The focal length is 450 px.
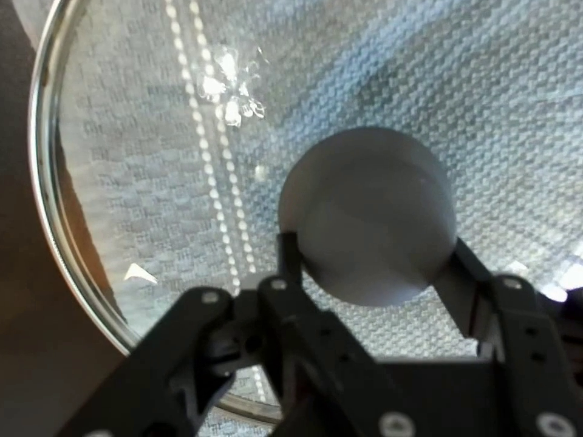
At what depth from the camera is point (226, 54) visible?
0.17m

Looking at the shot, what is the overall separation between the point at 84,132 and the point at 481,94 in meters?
0.16

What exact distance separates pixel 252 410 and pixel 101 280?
0.10 m

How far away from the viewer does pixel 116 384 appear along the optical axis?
87mm

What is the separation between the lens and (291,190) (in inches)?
6.17

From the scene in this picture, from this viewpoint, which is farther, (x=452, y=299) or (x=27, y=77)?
(x=27, y=77)

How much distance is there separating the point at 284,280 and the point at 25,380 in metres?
0.18

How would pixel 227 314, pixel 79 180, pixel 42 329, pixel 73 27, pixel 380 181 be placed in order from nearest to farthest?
pixel 227 314
pixel 380 181
pixel 73 27
pixel 79 180
pixel 42 329

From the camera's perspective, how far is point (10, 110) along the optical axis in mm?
178

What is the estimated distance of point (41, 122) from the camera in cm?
17.3

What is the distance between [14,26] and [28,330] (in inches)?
5.50

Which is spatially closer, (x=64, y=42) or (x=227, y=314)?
(x=227, y=314)

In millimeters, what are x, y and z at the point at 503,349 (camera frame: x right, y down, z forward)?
(44, 28, 94)

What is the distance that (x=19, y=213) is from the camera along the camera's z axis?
7.67 inches

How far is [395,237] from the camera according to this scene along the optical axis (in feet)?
0.46

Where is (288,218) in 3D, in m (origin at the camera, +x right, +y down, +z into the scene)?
(-0.001, 0.000, 0.156)

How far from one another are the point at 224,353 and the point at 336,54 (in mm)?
116

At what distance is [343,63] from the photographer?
169 millimetres

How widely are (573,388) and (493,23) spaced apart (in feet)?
0.45

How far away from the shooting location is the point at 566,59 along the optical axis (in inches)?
6.77

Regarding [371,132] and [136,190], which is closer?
[371,132]

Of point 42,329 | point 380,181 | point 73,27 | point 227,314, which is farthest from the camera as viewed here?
point 42,329

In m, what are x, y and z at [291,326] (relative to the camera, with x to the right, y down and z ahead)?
(0.000, 0.024, 0.099)
